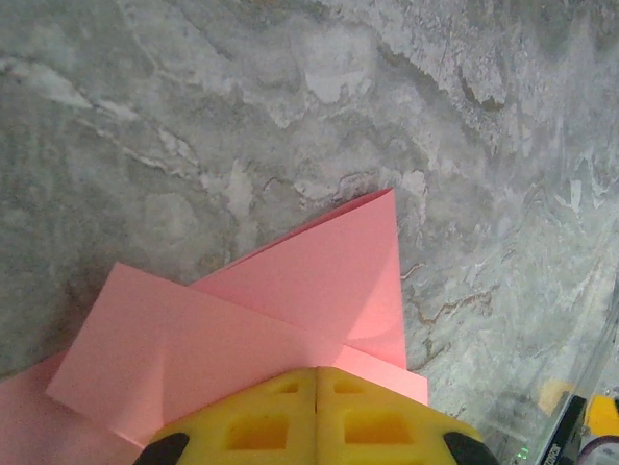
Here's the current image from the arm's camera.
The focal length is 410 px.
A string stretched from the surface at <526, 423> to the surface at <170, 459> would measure 0.279 m.
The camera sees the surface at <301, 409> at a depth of 0.070 m.
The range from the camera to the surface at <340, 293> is 0.097 m.
